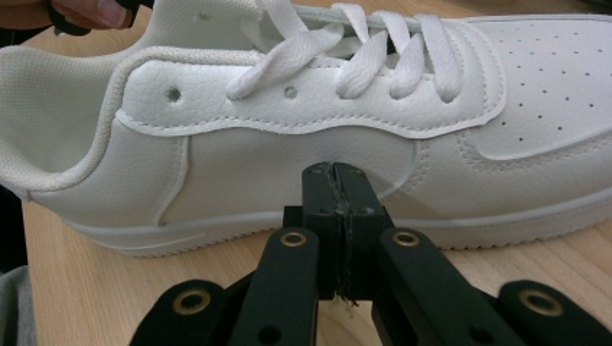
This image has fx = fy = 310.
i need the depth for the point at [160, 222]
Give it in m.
approx. 0.133 meters
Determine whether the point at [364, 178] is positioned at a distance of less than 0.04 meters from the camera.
no
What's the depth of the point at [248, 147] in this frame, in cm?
approx. 9.8 centimeters
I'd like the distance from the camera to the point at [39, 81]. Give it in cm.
approx. 12.1 centimeters
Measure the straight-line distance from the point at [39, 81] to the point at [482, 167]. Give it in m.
approx. 0.164 meters
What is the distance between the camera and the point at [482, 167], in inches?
approx. 3.8 inches
